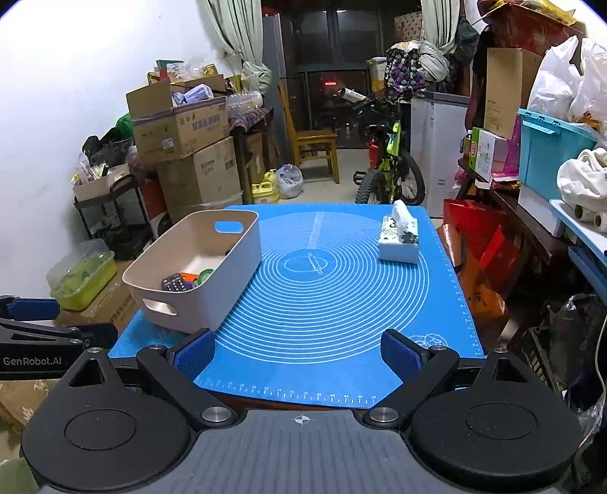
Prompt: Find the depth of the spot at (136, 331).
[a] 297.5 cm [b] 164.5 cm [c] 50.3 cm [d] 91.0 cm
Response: c

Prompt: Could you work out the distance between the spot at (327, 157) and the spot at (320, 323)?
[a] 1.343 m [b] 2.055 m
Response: b

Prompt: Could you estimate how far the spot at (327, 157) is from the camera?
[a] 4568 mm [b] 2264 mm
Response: b

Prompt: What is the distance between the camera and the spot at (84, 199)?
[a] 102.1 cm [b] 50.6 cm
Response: a

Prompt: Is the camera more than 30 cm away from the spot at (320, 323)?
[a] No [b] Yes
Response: b

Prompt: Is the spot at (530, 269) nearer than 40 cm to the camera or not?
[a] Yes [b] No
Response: b

